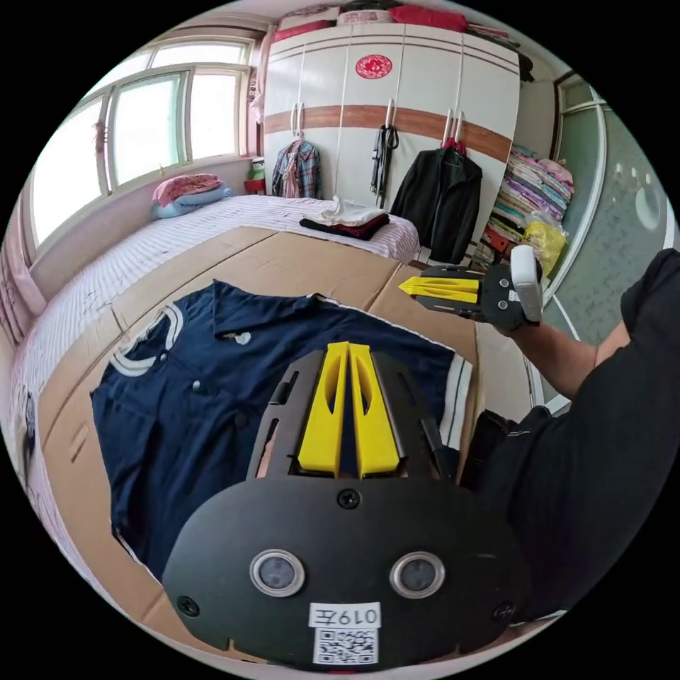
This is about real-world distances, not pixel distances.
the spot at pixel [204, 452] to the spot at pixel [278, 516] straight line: 12.8 in
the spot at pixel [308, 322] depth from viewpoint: 18.5 in
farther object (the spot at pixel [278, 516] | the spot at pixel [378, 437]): the spot at pixel [378, 437]
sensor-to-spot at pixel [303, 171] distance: 74.8 in
